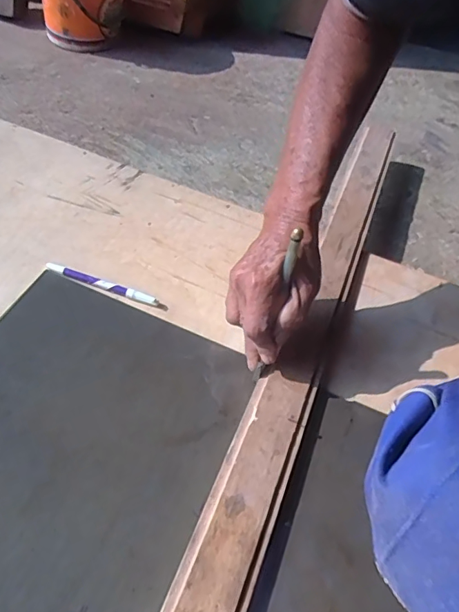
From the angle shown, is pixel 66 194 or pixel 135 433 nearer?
pixel 135 433

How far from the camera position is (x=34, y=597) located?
32.8cm

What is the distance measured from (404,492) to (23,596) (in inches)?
11.22

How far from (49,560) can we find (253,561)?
161mm

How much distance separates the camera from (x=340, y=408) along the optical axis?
0.496 meters

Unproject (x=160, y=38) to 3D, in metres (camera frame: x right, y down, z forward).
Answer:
(-0.175, -0.628, 1.096)

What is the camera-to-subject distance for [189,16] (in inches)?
44.44

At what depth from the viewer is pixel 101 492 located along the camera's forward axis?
385 mm

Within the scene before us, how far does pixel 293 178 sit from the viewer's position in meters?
0.456

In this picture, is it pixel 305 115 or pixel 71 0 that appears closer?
pixel 305 115

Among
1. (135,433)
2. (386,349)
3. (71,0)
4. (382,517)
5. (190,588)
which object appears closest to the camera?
(382,517)

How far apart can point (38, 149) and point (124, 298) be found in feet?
1.062

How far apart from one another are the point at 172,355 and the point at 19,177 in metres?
0.365

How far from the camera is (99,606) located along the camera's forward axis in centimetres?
33.6

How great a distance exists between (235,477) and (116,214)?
38.5cm

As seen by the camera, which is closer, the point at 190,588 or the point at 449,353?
the point at 190,588

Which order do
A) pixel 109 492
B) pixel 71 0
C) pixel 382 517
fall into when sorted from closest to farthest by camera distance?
pixel 382 517
pixel 109 492
pixel 71 0

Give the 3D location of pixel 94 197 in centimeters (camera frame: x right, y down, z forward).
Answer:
(-19.6, -15.2, 63.6)

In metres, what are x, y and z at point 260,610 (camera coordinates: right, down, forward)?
(0.020, 0.236, 0.363)

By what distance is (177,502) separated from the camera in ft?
1.303

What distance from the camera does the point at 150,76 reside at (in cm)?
100.0

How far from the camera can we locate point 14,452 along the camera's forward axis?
1.285 feet

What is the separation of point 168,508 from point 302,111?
0.378 metres
